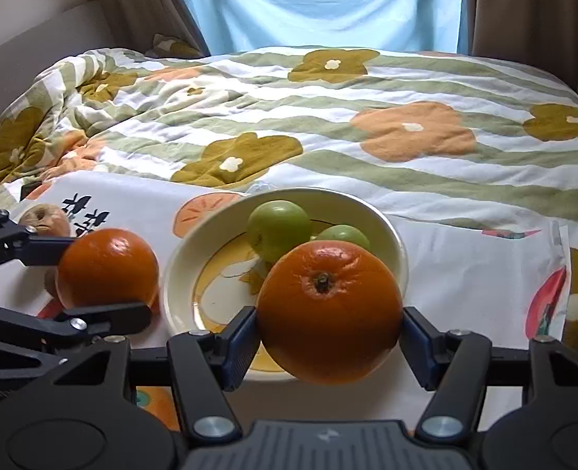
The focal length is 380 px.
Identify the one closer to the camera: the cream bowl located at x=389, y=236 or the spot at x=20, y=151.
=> cream bowl located at x=389, y=236
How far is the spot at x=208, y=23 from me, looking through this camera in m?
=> 1.66
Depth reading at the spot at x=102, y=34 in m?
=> 1.58
